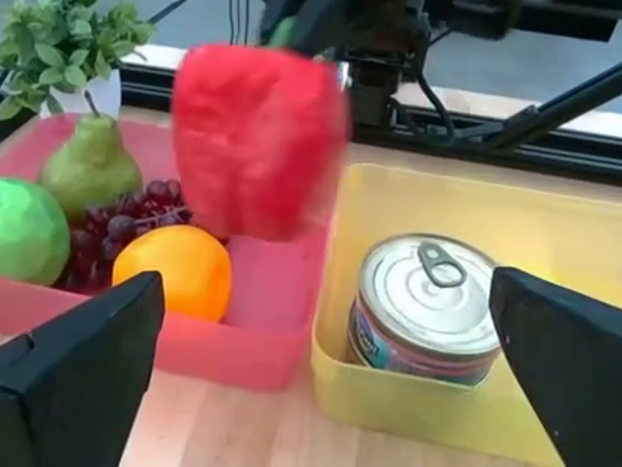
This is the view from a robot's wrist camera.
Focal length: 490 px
Is the statement 'the orange at [178, 250] is to the right of the gripper, as the camera sees it' true or false?
A: true
B: false
B
To shove the orange at [178, 250] toward the middle of the image, which side of it do you press on, right or left?
A: left
B: right
A
